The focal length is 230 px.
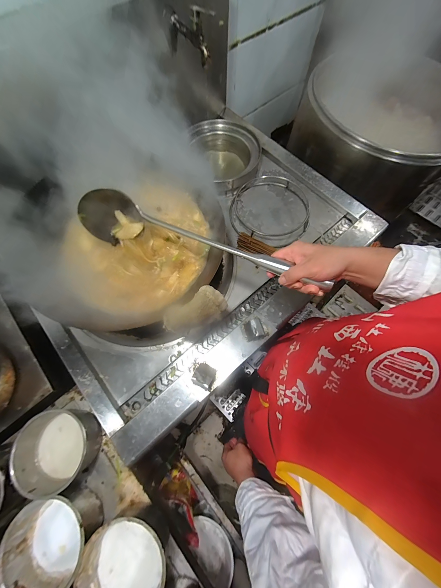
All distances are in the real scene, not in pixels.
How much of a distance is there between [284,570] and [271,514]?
0.091 meters

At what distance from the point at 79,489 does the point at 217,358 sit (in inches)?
16.10

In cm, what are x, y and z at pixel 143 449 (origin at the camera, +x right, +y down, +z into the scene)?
(-17.5, 35.5, 52.0)

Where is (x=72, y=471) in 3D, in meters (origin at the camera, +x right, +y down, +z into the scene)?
(-0.326, 0.390, 0.501)

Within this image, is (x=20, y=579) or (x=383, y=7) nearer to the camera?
(x=20, y=579)

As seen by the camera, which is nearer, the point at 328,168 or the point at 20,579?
the point at 20,579

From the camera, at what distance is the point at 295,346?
38.5 centimetres

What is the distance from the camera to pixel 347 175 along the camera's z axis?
832mm

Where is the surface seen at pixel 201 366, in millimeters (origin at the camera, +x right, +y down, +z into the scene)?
(-48, 181, 568)

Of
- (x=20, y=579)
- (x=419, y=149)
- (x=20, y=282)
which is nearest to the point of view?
(x=20, y=282)

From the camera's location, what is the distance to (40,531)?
45.7 cm

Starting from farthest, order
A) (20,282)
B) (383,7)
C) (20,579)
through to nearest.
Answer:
(383,7), (20,579), (20,282)

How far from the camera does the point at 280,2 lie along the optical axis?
3.151ft

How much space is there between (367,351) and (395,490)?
5.45 inches

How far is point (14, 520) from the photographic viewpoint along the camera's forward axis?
0.425 m

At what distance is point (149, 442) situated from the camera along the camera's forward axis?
0.527m

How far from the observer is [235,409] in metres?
1.260

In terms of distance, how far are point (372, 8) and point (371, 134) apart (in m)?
0.400

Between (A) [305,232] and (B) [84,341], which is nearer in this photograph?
(B) [84,341]

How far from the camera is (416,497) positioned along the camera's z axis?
0.149m

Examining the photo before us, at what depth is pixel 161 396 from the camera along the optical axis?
563mm

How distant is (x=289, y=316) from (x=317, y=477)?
1.483 ft

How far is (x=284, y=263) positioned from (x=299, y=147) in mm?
759
